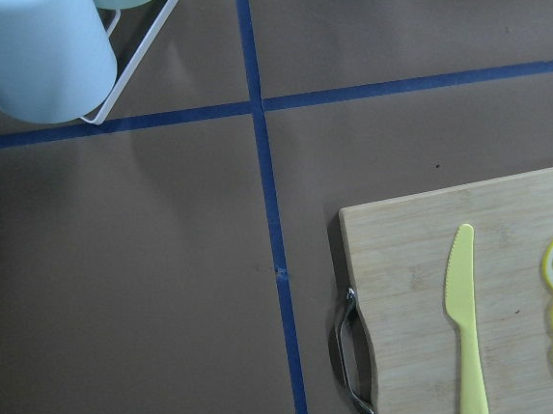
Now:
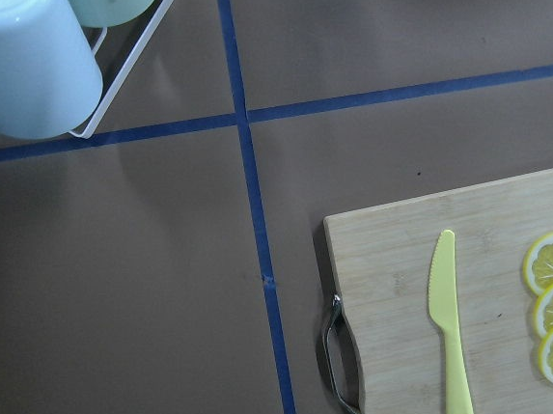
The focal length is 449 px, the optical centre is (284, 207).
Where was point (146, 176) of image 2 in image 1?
[158, 164]
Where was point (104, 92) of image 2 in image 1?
[118, 77]
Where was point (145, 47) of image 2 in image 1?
[159, 32]
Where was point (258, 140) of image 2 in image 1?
[273, 129]
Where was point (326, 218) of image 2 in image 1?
[342, 210]
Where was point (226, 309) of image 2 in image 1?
[238, 301]
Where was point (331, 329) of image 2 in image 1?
[344, 323]
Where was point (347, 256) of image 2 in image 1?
[363, 249]
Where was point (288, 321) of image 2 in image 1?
[300, 314]
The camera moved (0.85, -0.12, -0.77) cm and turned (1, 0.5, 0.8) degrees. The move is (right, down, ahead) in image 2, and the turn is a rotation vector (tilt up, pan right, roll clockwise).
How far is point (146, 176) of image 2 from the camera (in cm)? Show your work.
Match in image 1: (158, 164)
Lens distortion: small
Without the rotation = (158, 164) rotated by (-1, -0.5, -0.8) degrees = (153, 174)
Shift in x = 153 − 146 = 7 px, too small to triangulate
Estimated depth ≈ 36.1 cm
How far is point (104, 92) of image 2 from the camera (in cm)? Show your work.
Match in image 1: (118, 77)
Lens distortion: small
Without the rotation = (118, 77) rotated by (-1, -0.5, -0.8) degrees = (113, 87)
Shift in x = 113 − 104 = 9 px, too small to triangulate
Estimated depth ≈ 35.3 cm
